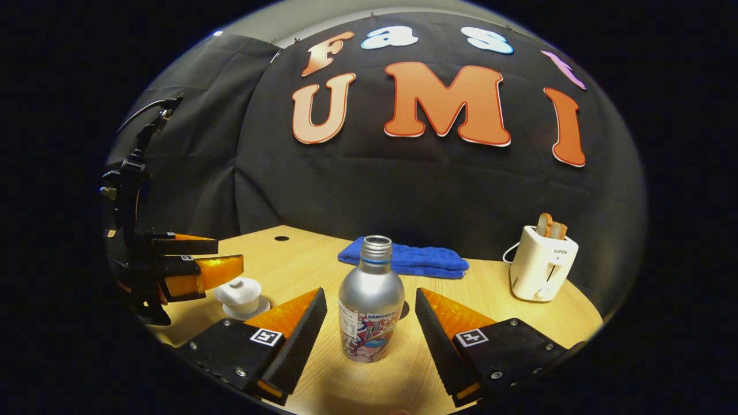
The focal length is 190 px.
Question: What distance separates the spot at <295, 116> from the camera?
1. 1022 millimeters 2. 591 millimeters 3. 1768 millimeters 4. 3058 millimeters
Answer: 2

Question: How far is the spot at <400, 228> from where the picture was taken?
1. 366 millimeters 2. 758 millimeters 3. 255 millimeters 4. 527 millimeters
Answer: 4

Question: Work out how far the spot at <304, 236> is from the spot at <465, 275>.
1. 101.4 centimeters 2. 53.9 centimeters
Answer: 2

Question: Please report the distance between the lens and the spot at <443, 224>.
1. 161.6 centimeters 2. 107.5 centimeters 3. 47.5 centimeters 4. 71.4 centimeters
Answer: 3

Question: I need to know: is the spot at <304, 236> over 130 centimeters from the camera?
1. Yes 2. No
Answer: 2

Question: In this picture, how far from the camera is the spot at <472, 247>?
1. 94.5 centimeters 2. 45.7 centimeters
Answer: 2

